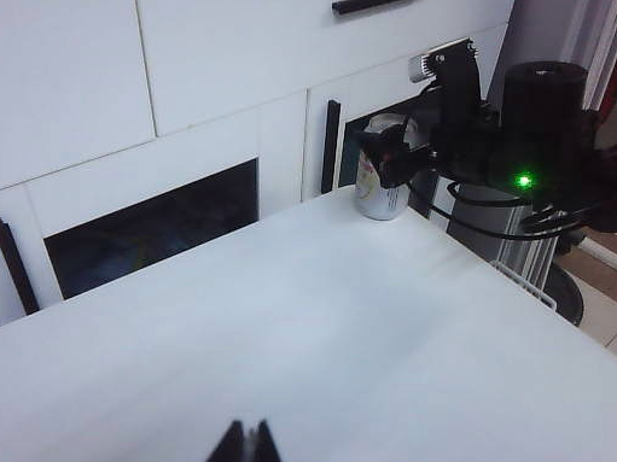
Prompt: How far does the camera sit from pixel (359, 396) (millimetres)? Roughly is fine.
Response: 478

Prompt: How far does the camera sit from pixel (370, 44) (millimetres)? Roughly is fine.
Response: 680

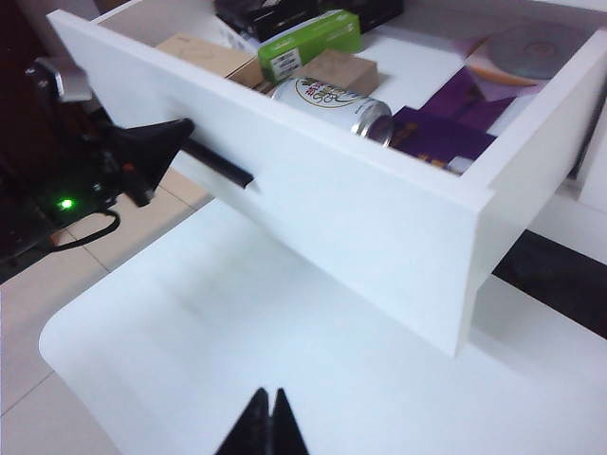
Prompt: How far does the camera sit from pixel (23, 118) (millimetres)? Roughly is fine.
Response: 1845

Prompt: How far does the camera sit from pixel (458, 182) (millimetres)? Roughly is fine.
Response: 247

